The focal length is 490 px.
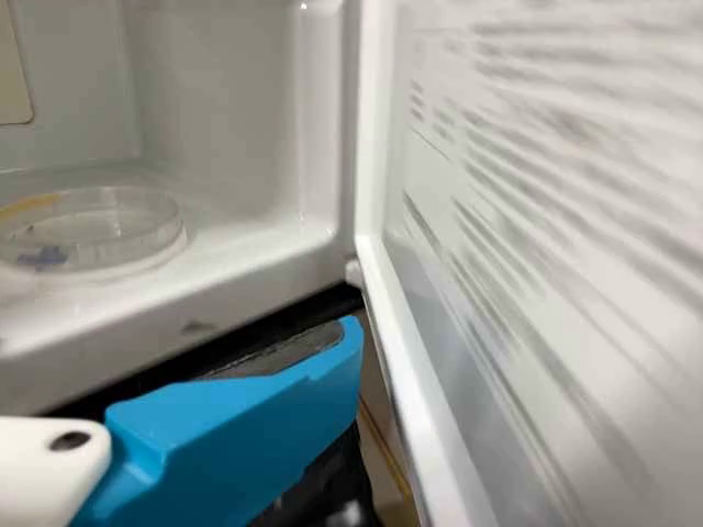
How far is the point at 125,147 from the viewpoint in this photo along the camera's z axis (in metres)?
0.42

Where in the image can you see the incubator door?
(549, 220)

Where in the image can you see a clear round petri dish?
(97, 225)

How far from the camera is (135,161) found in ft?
1.40
